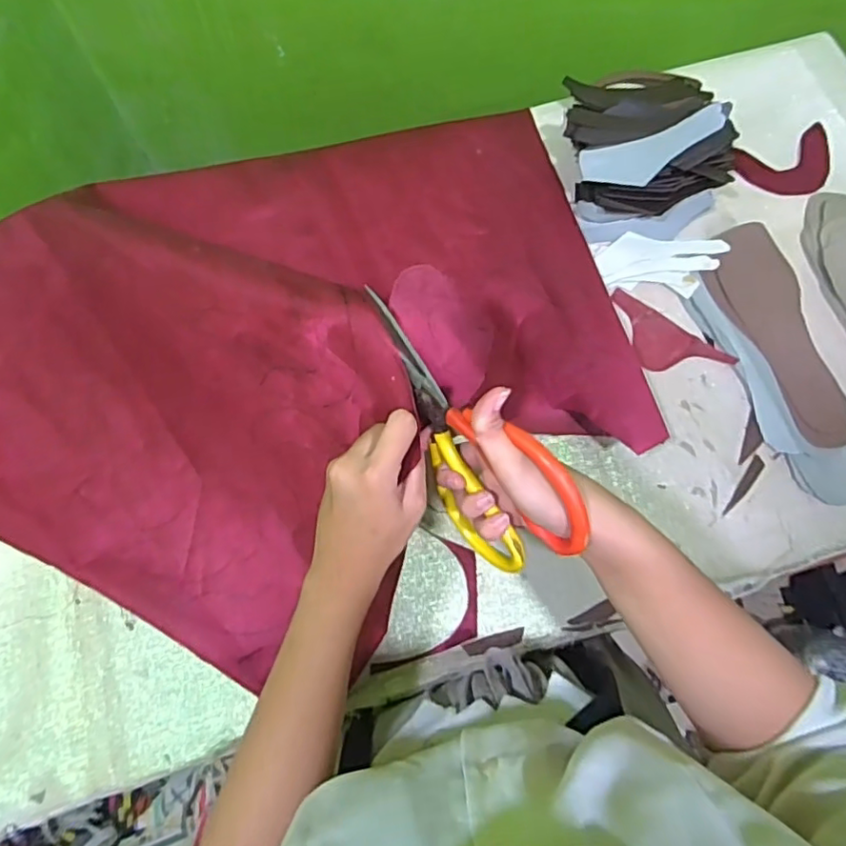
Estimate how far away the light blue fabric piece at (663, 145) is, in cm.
64.3
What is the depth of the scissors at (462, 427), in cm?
39.5
